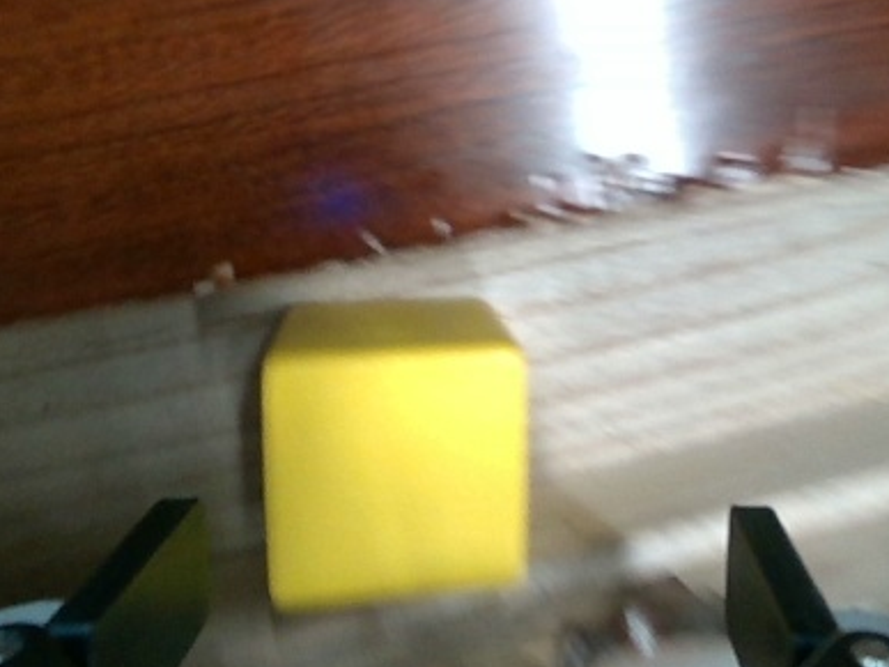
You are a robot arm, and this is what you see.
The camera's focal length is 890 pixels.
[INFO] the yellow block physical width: 4.9 cm
